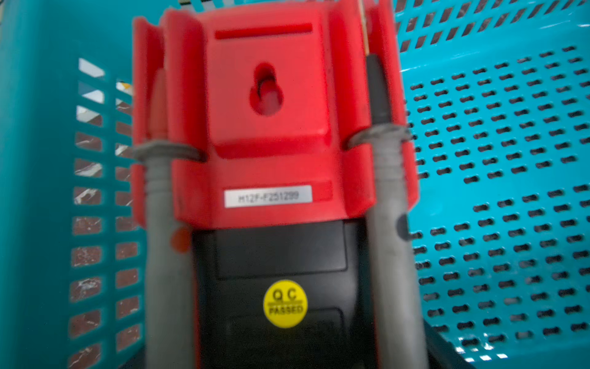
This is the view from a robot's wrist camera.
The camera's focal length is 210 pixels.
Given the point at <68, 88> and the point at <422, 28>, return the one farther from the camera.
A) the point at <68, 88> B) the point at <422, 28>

B

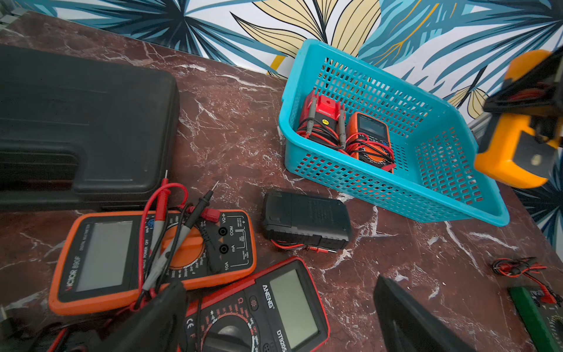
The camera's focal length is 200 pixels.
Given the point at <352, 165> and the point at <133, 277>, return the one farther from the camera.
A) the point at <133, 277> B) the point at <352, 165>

B

